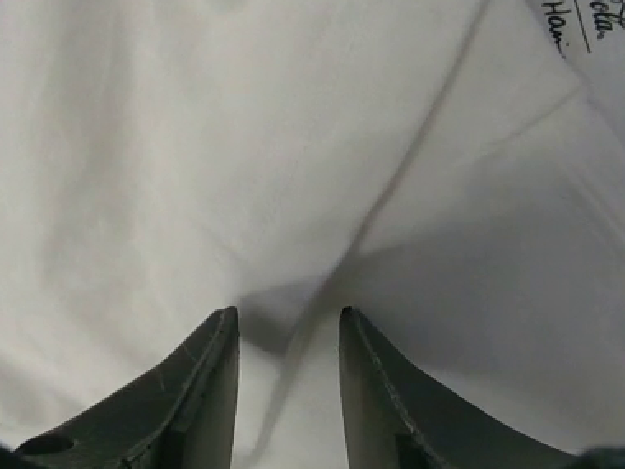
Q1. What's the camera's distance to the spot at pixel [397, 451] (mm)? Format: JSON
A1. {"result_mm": 73}

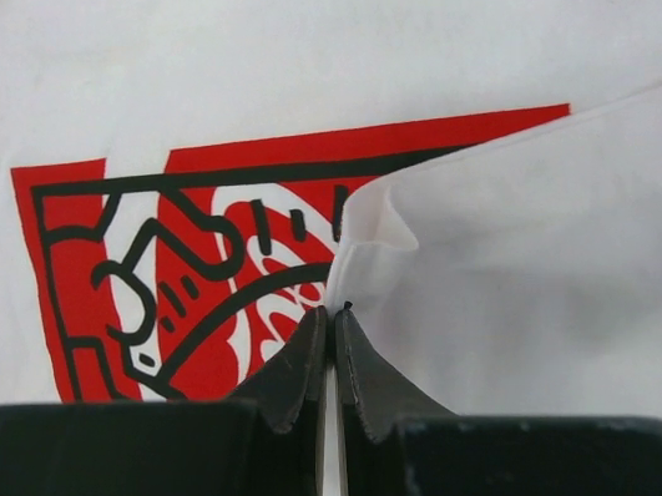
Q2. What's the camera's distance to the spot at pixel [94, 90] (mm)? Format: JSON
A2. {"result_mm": 216}

